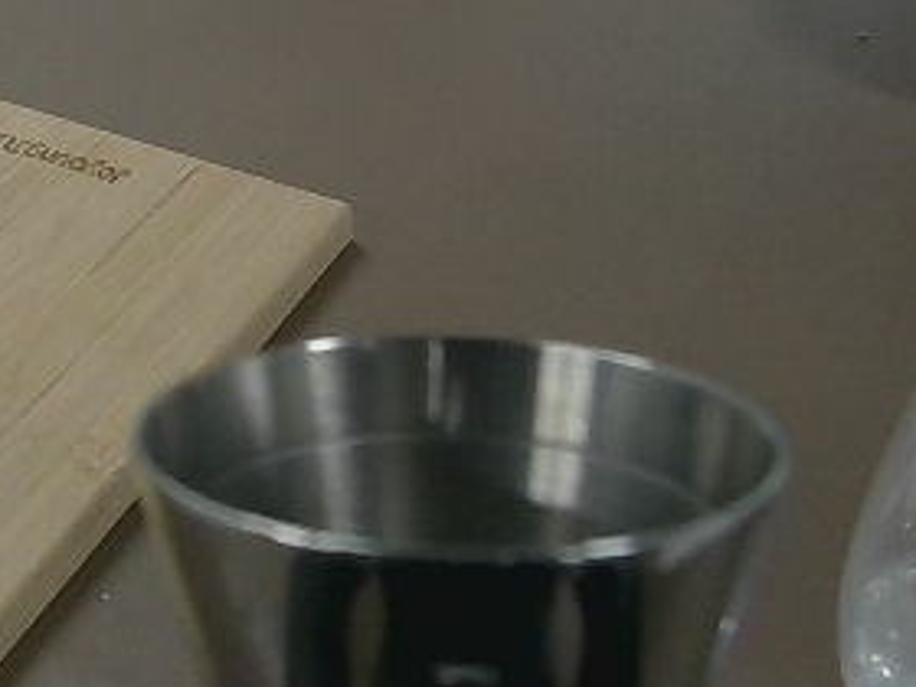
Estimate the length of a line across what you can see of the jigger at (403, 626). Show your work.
Real span: about 6.4 cm
Edge pixels: (194, 626), (727, 626)
Apparent span = 727 - 194 = 533 px
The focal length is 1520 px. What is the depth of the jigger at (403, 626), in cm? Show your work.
Distance from the camera = focal length * real span / apparent span = 1520 * 6.4 / 533 = 18.3 cm
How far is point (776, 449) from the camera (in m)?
0.20
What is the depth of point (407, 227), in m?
0.56
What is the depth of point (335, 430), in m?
0.23
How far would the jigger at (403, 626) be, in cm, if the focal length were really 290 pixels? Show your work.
Distance from the camera = focal length * real span / apparent span = 290 * 6.4 / 533 = 3.5 cm
